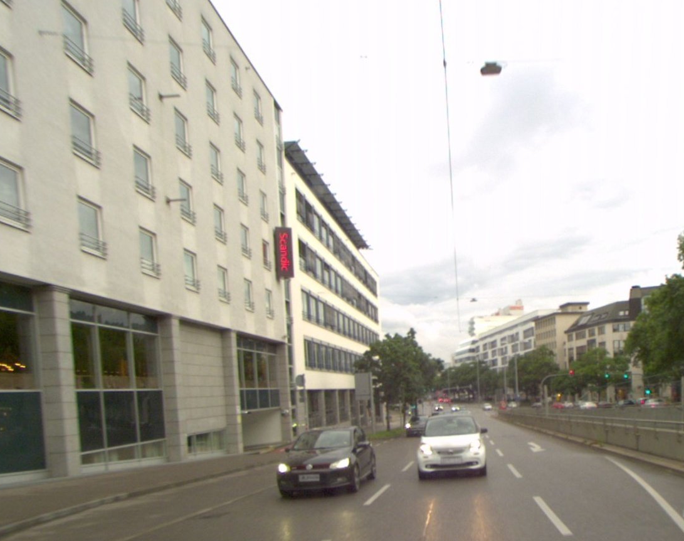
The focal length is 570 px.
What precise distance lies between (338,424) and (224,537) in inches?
1609

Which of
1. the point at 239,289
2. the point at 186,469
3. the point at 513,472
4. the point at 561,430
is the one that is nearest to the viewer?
the point at 513,472

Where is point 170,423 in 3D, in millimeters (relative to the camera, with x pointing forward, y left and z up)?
(22870, 6530, -5976)

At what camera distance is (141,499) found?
1283 centimetres

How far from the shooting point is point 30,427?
53.8ft

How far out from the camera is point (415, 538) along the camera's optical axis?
23.3 feet

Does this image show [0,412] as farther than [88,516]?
Yes

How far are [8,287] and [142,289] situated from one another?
521 centimetres

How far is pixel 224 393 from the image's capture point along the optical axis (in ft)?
92.9

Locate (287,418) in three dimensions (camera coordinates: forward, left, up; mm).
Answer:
(36237, 3349, -9325)

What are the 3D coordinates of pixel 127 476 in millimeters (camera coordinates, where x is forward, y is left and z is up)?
(16574, 6038, -5884)

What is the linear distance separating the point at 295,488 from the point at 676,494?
726 centimetres

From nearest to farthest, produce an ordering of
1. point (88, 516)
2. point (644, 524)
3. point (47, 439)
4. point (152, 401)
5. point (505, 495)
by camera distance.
1. point (644, 524)
2. point (505, 495)
3. point (88, 516)
4. point (47, 439)
5. point (152, 401)

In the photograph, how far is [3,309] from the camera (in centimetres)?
1644

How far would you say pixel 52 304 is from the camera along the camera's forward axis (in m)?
17.5

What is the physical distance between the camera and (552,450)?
17971 mm

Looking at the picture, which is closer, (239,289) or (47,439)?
(47,439)

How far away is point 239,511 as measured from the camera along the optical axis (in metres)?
10.9

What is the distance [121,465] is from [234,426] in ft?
28.8

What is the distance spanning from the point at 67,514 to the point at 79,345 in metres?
10.9

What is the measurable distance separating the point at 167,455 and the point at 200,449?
361cm

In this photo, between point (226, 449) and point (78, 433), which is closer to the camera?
point (78, 433)

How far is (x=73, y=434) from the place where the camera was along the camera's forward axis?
1702 centimetres
